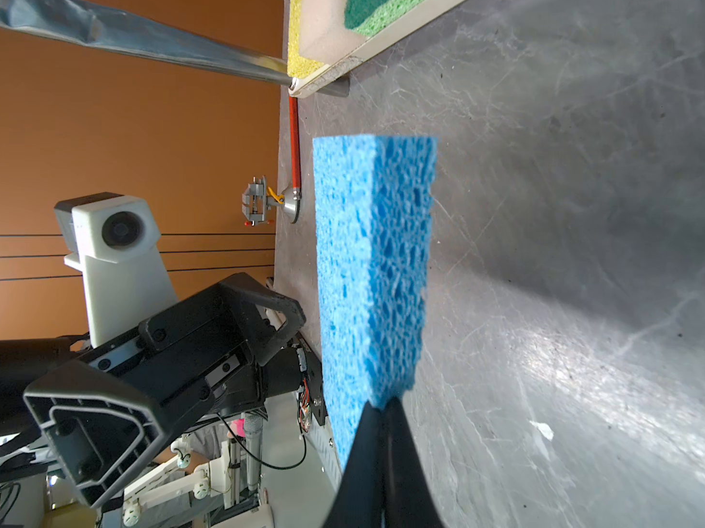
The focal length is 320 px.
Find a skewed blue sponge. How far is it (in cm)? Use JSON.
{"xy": [373, 172], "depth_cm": 7.8}
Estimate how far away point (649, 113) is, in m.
0.14
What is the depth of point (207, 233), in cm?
71.5
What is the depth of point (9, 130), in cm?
53.9
